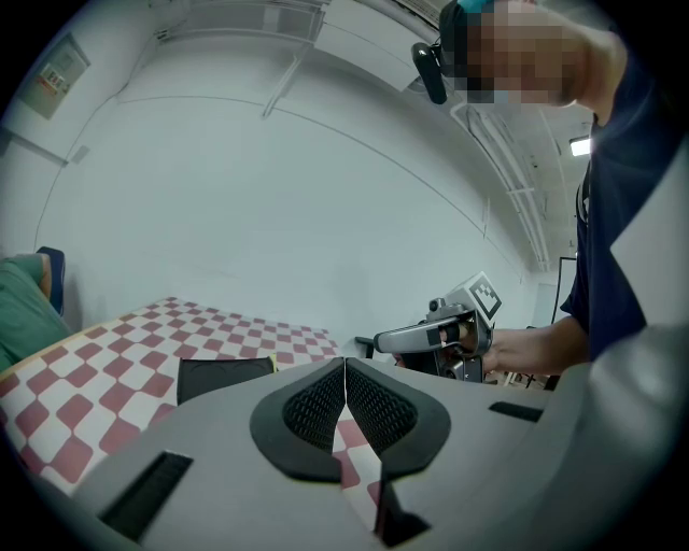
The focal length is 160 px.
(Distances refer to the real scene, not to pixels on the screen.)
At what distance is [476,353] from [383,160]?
54.04 inches

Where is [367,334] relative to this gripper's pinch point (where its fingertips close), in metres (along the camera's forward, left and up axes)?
(1.043, -0.162, -0.378)

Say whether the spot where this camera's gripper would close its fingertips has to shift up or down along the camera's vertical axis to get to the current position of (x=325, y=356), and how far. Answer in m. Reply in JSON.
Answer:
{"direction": "down", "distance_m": 0.311}

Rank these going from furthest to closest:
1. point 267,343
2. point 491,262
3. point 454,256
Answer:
point 491,262, point 454,256, point 267,343

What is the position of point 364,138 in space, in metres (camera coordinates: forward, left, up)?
(1.022, -0.152, 1.058)

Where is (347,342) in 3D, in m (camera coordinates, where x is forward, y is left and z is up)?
(1.099, -0.018, -0.474)

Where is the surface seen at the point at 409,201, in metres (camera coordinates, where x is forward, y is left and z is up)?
(1.199, -0.527, 0.602)

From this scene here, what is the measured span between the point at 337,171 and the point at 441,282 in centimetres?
130.1

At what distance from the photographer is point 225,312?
0.794 m

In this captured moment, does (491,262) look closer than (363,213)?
No

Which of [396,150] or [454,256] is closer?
[396,150]

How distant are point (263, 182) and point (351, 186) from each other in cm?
56.4

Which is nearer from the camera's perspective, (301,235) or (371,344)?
(301,235)

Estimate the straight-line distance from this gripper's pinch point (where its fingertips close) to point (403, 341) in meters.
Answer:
0.092

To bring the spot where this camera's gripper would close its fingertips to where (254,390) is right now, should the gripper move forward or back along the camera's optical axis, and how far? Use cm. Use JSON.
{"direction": "back", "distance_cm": 4.7}

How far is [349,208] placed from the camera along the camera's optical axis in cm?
102.5

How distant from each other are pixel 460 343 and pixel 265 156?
1222mm

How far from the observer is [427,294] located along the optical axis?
1341 millimetres

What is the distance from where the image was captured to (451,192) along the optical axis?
1.394 m

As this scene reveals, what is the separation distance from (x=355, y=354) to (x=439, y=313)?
1.064 meters

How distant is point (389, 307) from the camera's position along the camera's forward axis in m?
1.198

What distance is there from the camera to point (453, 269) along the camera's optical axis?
4.780 ft

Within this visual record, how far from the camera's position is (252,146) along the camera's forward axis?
2.538ft

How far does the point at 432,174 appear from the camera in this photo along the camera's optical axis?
4.208ft

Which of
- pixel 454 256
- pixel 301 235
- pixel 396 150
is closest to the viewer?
pixel 301 235

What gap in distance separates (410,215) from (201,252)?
1461 millimetres

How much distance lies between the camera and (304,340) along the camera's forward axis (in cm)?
78.7
